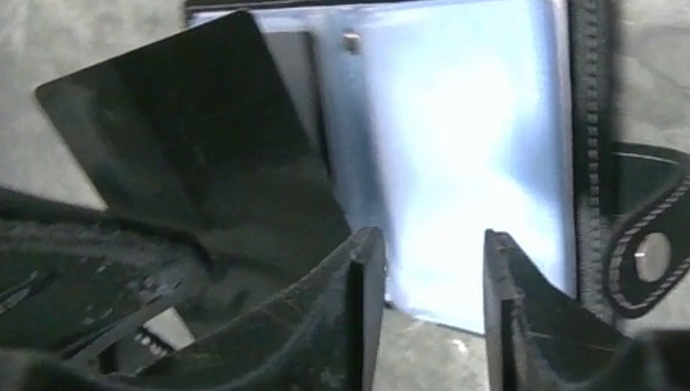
[request] Find the depth of the bluish inner pocket at [471, 136]. Give it in millimetres.
[reply] 171
[request] Pixel [332, 291] and pixel [468, 64]: which is further from the camera?
[reply] pixel [468, 64]
[request] Depth to pixel [248, 125], please. Give it in millimetres.
[reply] 179
[request] Give me the depth of pixel [58, 248]. Give it in millimetres.
[reply] 172
